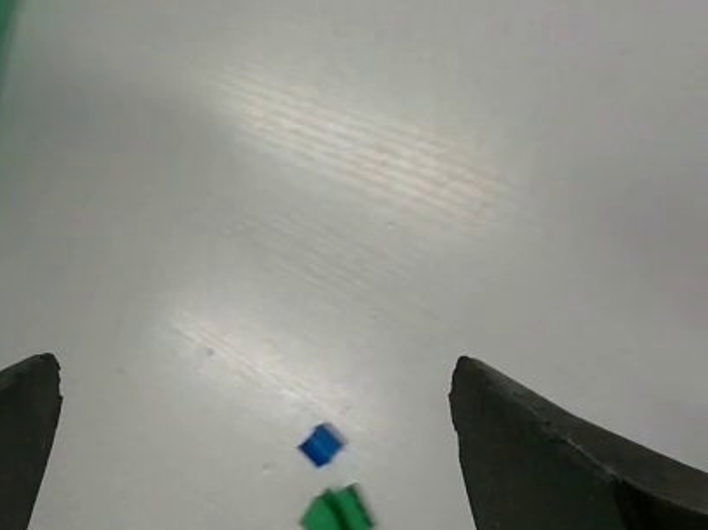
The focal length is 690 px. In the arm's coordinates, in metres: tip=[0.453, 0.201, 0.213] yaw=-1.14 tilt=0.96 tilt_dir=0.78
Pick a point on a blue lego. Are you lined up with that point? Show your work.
Blue lego: pixel (319, 443)
Going straight down, the gripper lands at: (450, 327)
Gap right in the picture ~ -0.066 m
Gap up in the picture ~ -0.062 m
Picture right, in the arm's axes = (cos(yaw), sin(yaw)) = (cos(-1.14), sin(-1.14)) = (0.418, -0.909)
Picture up, in the arm's axes = (-sin(yaw), cos(yaw)) = (0.909, 0.418)
Move = gap right * picture right + gap up * picture up = -0.066 * (0.418, -0.909) + (-0.062) * (0.909, 0.418) = (-0.084, 0.034) m
New position = tip + move = (0.453, 0.201) + (-0.084, 0.034) = (0.369, 0.235) m
Length of the move = sqrt((-0.084)**2 + 0.034**2) = 0.091 m
Lined up (within 0.02 m)? 0.091 >= 0.02, so no
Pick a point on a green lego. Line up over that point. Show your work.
Green lego: pixel (336, 522)
Going straight down, the gripper lands at: (450, 327)
Gap right in the picture ~ -0.053 m
Gap up in the picture ~ -0.099 m
Picture right, in the arm's axes = (cos(yaw), sin(yaw)) = (cos(-1.14), sin(-1.14)) = (0.418, -0.909)
Picture up, in the arm's axes = (-sin(yaw), cos(yaw)) = (0.909, 0.418)
Move = gap right * picture right + gap up * picture up = -0.053 * (0.418, -0.909) + (-0.099) * (0.909, 0.418) = (-0.112, 0.007) m
New position = tip + move = (0.453, 0.201) + (-0.112, 0.007) = (0.341, 0.208) m
Length of the move = sqrt((-0.112)**2 + 0.007**2) = 0.112 m
Lined up to begin with (within 0.02 m)? 0.112 >= 0.02, so no
